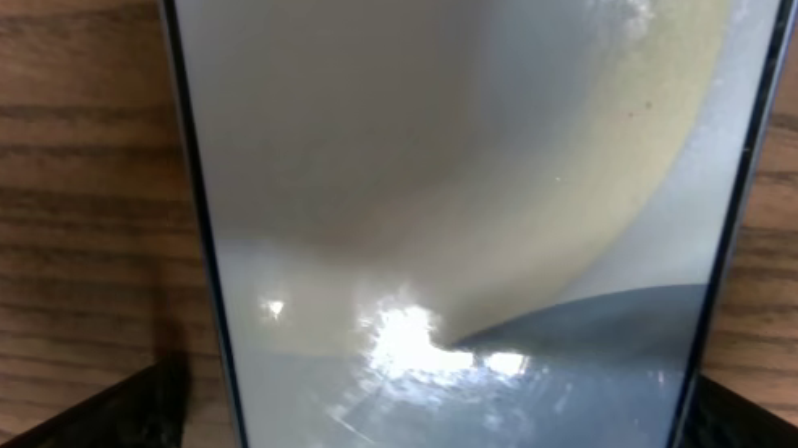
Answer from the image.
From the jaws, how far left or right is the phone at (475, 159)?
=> right 0.3 inches
